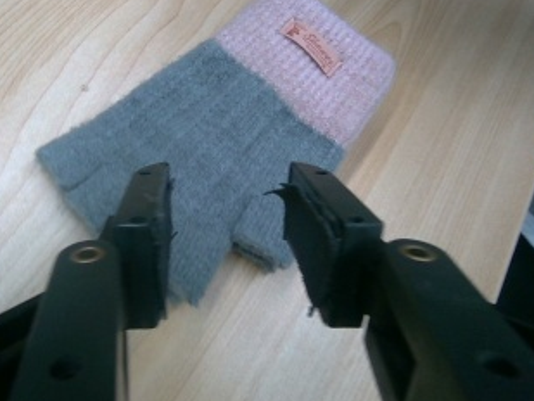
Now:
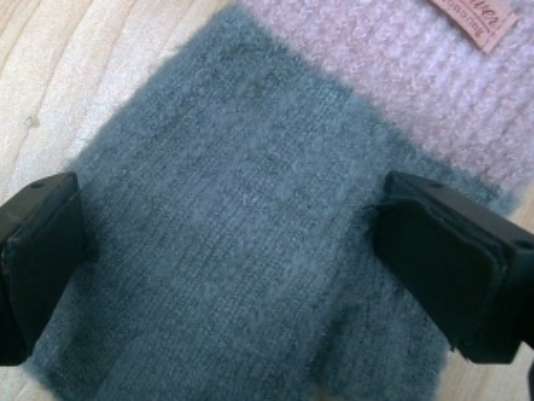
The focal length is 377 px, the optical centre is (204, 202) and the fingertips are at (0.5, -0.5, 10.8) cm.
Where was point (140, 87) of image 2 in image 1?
[157, 72]
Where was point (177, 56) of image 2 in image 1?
[179, 60]
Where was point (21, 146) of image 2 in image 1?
[76, 99]
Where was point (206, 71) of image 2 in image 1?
[193, 69]
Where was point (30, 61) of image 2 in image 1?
[87, 55]
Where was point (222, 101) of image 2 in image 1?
[200, 84]
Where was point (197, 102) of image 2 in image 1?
[187, 83]
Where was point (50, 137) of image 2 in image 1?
[95, 97]
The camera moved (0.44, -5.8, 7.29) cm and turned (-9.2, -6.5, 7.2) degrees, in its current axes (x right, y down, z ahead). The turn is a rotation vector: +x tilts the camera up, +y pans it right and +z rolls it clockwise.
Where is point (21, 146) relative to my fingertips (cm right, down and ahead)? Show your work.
In image 1: (76, 99)
Lens distortion: small
Without the rotation = (76, 99) rotated by (9.2, 6.5, -7.2) degrees = (101, 50)
Disparity in y = 50 - 146 = -96 px
Pixels from centre = 50 - 202 = -152 px
Depth = (focal length × move down - pixels from centre × move ahead) / disparity = (377 × (-5.8) - (-152) × 7.29) / (-96) = (-2186.6 - (-1108.08)) / (-96) = -1078.52 / (-96) = 11.2 cm
Right of the camera = (x - centre x) × depth / focal length = (21 - 204) × 11.2 / 377 = -5.4 cm
Down from the camera = (y - centre y) × depth / focal length = (146 - 202) × 11.2 / 377 = -1.7 cm
Offset = (right, down, depth) - fingertips = (-5.4, -1.7, 11.2) - (0.5, -0.5, 10.8) = (-5.9, -1.2, 0.4) cm
If I closed now, would that point be between the fingertips? no
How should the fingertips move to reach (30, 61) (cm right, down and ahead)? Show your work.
In image 1: (87, 55)
Lens distortion: small
Without the rotation = (87, 55) rotated by (9.2, 6.5, -7.2) degrees = (104, 1)
Disparity in x = 104 - 30 = 74 px
Pixels from centre = 104 - 204 = -100 px
Depth = (focal length × move right - pixels from centre × move ahead) / disparity = (377 × 0.44 - (-100) × 7.29) / 74 = (165.88 - (-729)) / 74 = 894.88 / 74 = 12.1 cm
Right of the camera = (x - centre x) × depth / focal length = (30 - 204) × 12.1 / 377 = -5.6 cm
Down from the camera = (y - centre y) × depth / focal length = (61 - 202) × 12.1 / 377 = -4.5 cm
Offset = (right, down, depth) - fingertips = (-5.6, -4.5, 12.1) - (0.5, -0.5, 10.8) = (-6.1, -4.0, 1.3) cm
If I closed now, would that point be between the fingertips? no
